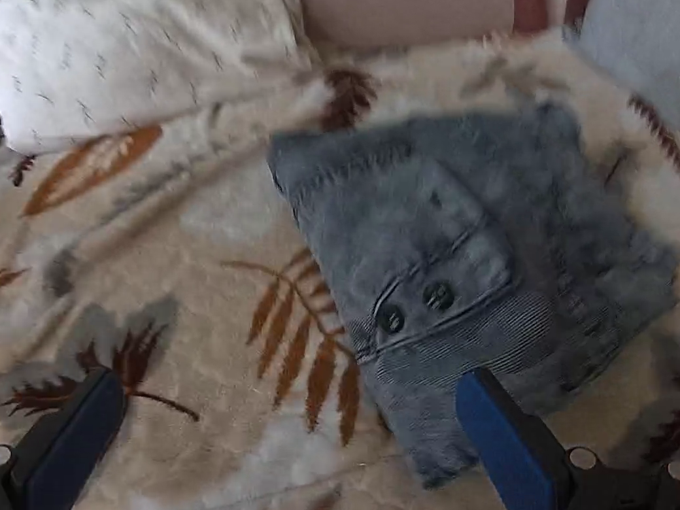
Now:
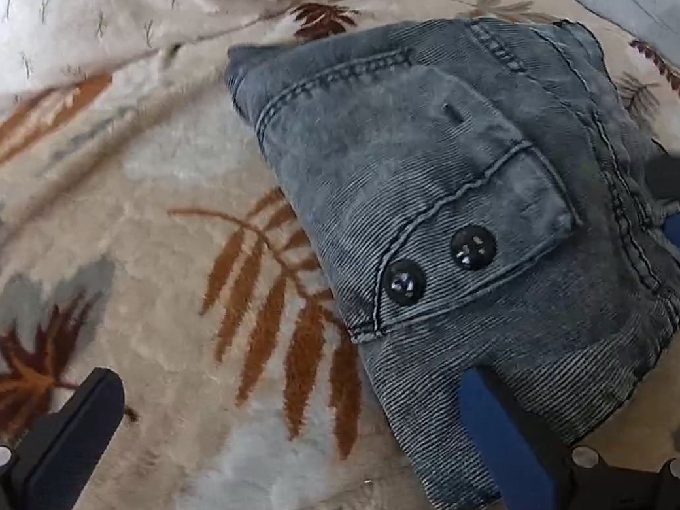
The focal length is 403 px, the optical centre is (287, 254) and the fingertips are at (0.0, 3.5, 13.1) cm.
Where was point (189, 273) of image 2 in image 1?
[237, 313]
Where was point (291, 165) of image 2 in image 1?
[318, 234]
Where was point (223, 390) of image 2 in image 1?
[263, 399]
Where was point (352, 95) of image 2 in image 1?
[364, 182]
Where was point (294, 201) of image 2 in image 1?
[319, 261]
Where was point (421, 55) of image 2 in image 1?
[419, 148]
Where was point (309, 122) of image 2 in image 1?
[332, 203]
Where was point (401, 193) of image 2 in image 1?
[392, 257]
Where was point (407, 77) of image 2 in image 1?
[406, 169]
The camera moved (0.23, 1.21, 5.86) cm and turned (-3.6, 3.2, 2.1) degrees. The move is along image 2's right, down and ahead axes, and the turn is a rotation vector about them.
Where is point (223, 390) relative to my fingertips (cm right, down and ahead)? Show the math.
In image 1: (263, 399)
Lens distortion: too large to triangulate
Estimated depth ~ 13.6 cm
Right of the camera ~ -2.3 cm
Down from the camera ~ 4.8 cm
From the fingertips = (right, down, depth) - fingertips = (-2.3, 4.8, 13.6) - (0.0, 3.5, 13.1) = (-2.3, 1.3, 0.5) cm
Between the fingers? maybe
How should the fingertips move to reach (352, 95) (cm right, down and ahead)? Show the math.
In image 1: (364, 182)
Lens distortion: too large to triangulate
Estimated depth ~ 15.0 cm
Right of the camera ~ 2.6 cm
Down from the camera ~ -6.3 cm
From the fingertips = (right, down, depth) - fingertips = (2.6, -6.3, 15.0) - (0.0, 3.5, 13.1) = (2.6, -9.8, 1.9) cm
Between the fingers? no
